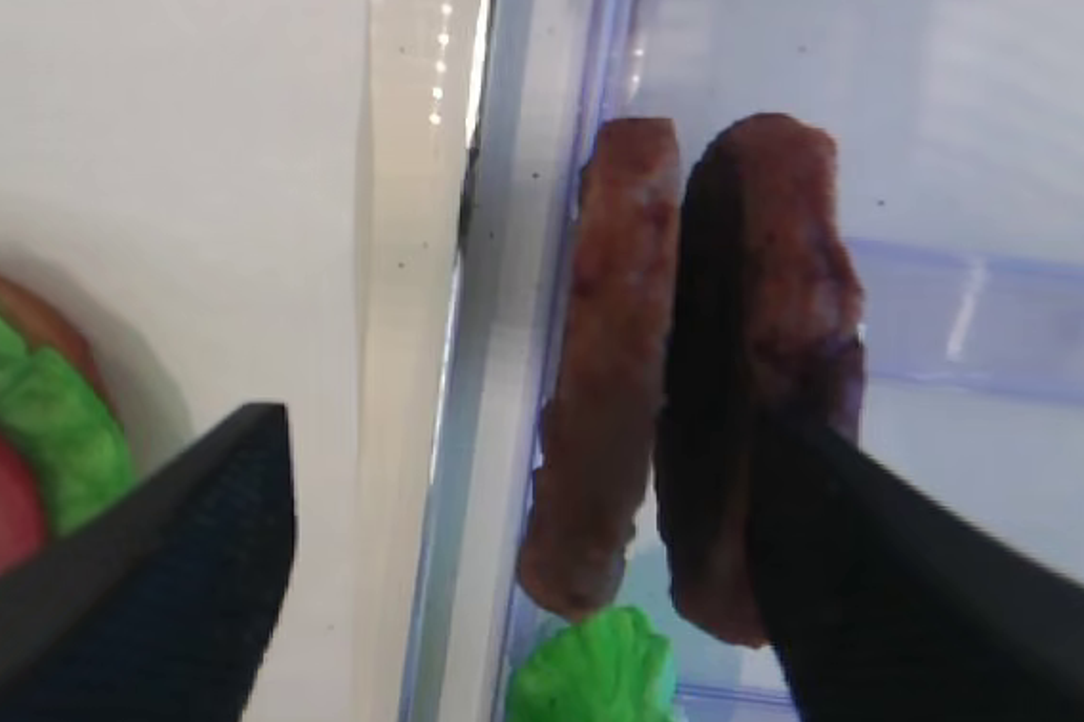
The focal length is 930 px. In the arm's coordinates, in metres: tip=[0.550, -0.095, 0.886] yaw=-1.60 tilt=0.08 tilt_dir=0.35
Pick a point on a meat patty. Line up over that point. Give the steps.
Meat patty: pixel (600, 417)
Where the gripper would land: (530, 252)
Gap right in the image ≈ 0.011 m
Gap up in the image ≈ 0.003 m
Image right, in the arm's axes = (cos(yaw), sin(yaw)) = (cos(-1.60), sin(-1.60)) = (-0.029, -1.000)
Image up, in the arm's axes = (-sin(yaw), cos(yaw)) = (1.000, -0.029)
Move = gap right × image right + gap up × image up = 0.011 × (-0.029, -1.000) + 0.003 × (1.000, -0.029) = (0.003, -0.011) m
Target = tip + move = (0.550, -0.095) + (0.003, -0.011) = (0.553, -0.106) m
Distance to move = √(0.003² + (-0.011)²) = 0.011 m
Already lined up (within 0.02 m)? 0.011 < 0.02, so yes
